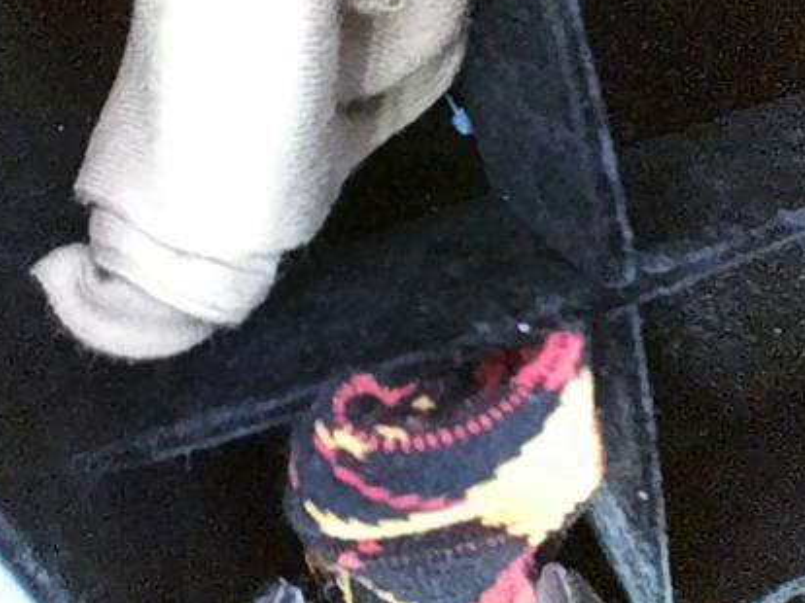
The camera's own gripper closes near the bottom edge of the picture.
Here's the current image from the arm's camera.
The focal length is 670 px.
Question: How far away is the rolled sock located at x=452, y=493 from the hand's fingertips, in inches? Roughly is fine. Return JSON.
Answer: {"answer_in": 1}

